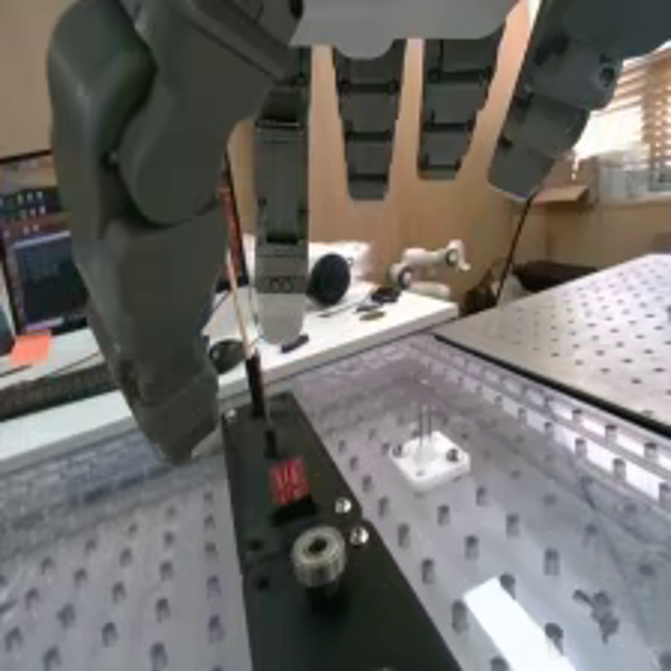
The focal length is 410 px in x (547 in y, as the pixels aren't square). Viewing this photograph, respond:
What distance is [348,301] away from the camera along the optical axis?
105.4cm

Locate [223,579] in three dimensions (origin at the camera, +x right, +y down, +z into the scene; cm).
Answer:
(-6.0, 9.5, 20.9)

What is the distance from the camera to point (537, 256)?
9.701ft

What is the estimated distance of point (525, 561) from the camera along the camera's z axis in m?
0.182

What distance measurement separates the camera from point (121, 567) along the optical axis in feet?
0.761

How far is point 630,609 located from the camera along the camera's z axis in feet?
0.506

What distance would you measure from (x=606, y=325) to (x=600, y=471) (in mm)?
229

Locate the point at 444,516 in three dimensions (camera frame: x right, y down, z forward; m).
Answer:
(0.056, 0.073, 0.217)

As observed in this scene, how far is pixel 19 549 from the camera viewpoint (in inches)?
10.51

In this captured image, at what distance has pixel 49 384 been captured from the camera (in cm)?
84.8

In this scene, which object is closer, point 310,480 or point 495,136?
point 310,480

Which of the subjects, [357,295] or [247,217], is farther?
[247,217]

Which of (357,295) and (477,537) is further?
(357,295)

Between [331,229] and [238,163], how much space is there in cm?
66.7

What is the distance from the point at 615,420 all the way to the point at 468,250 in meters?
2.974

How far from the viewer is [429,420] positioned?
31.1 cm

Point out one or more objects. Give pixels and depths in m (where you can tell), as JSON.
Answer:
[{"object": "black plate", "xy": [283, 612], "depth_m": 0.174}, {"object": "ring-shaped metal bearing", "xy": [322, 555]}]

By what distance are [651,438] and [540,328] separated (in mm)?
207
